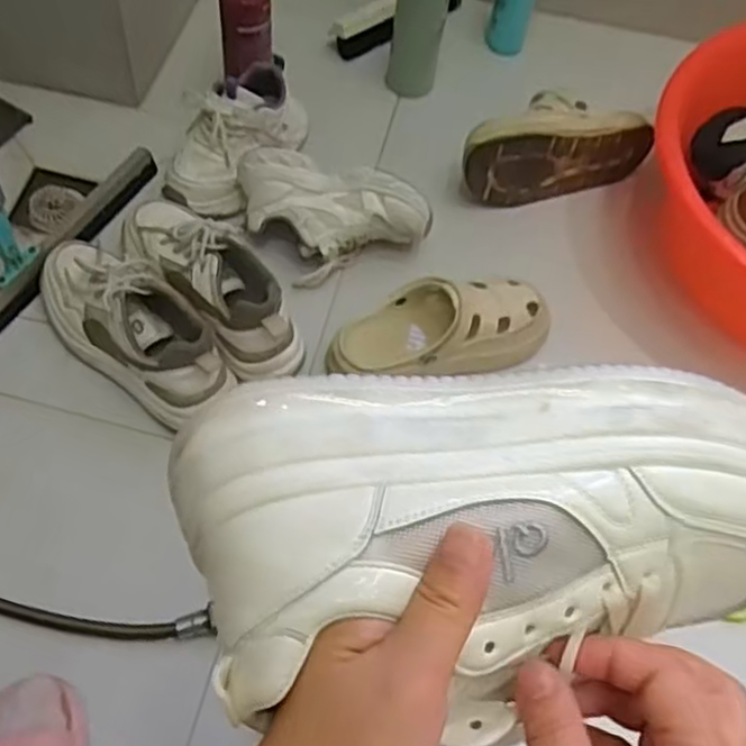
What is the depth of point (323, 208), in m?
0.899
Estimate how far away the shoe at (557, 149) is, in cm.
101.6
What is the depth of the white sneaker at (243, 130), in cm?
100.0
